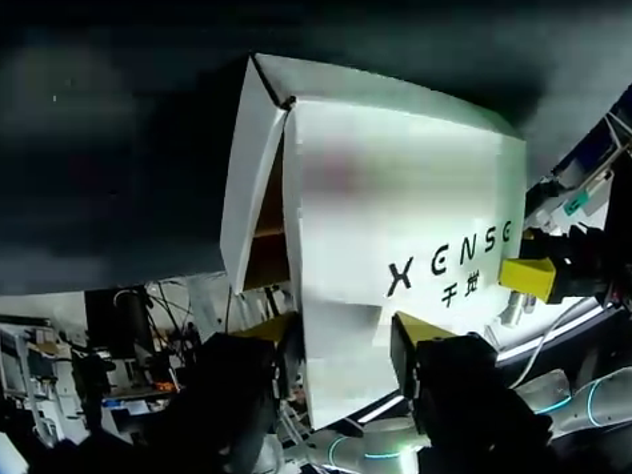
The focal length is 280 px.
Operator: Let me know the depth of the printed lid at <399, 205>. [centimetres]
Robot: 10.6 cm
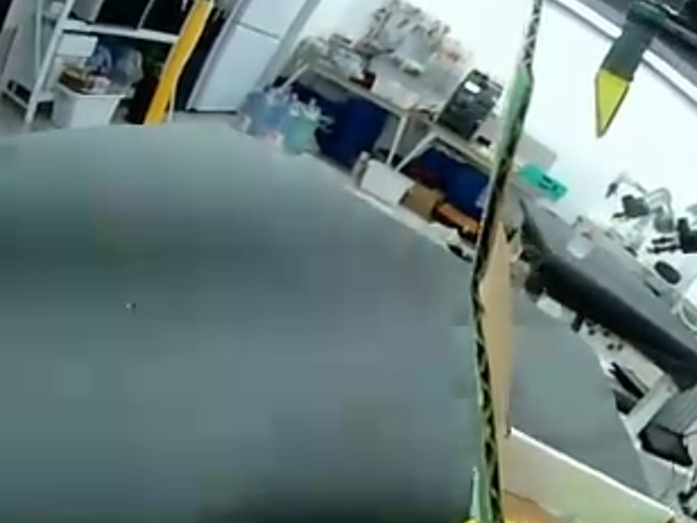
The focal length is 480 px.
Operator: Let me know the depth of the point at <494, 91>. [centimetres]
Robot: 410.0 cm
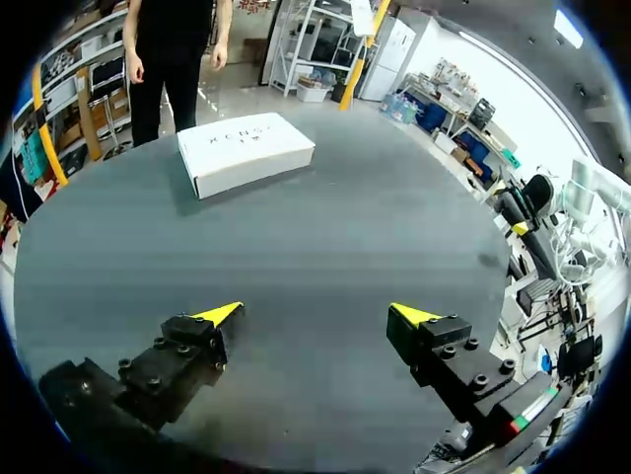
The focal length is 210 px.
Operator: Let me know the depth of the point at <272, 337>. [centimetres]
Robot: 18.1 cm
